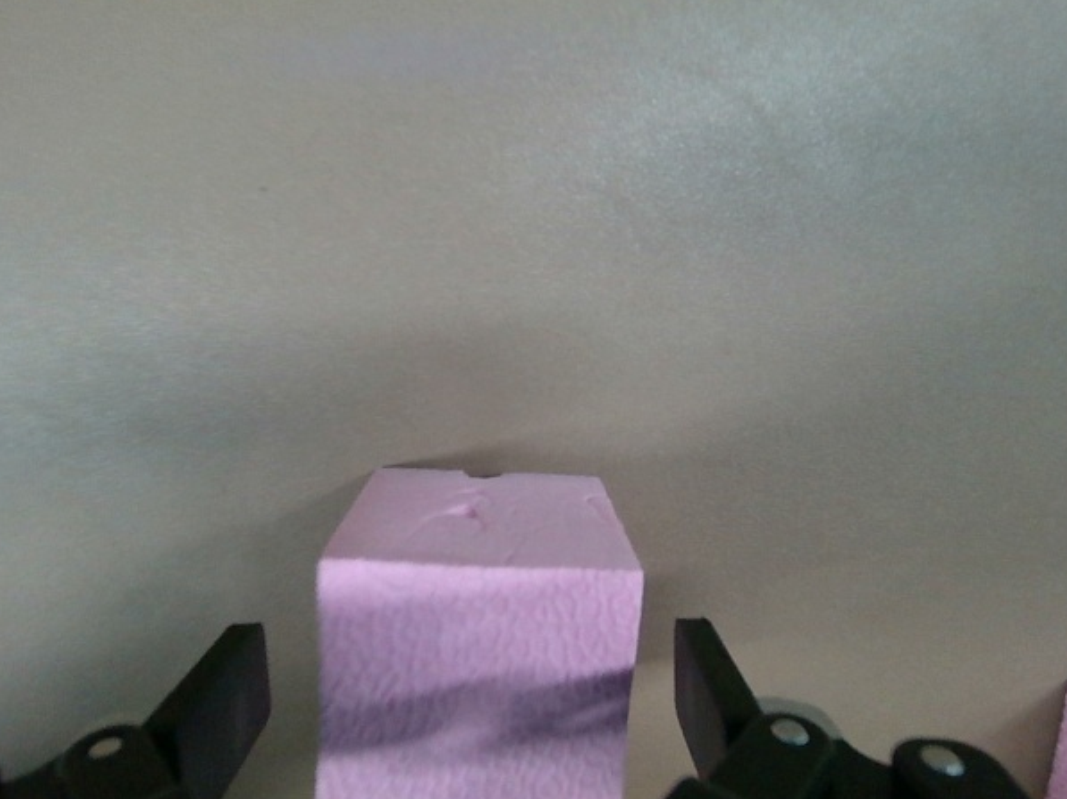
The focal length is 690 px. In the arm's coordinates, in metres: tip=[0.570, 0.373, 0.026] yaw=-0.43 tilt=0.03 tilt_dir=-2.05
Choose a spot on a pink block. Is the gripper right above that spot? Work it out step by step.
Pink block: pixel (481, 599)
Where the gripper would land: (473, 630)
Gap right in the image ≈ 0.004 m
Gap up in the image ≈ 0.025 m
Image right, in the arm's axes = (cos(yaw), sin(yaw)) = (cos(-0.43), sin(-0.43)) = (0.909, -0.417)
Image up, in the arm's axes = (-sin(yaw), cos(yaw)) = (0.417, 0.909)
Move = gap right · image right + gap up · image up = 0.004 · (0.909, -0.417) + 0.025 · (0.417, 0.909) = (0.014, 0.021) m
Target = tip + move = (0.570, 0.373) + (0.014, 0.021) = (0.584, 0.394) m
Distance to move = √(0.014² + 0.021²) = 0.025 m
Lined up (within 0.02 m)? 0.025 ≥ 0.02, so no
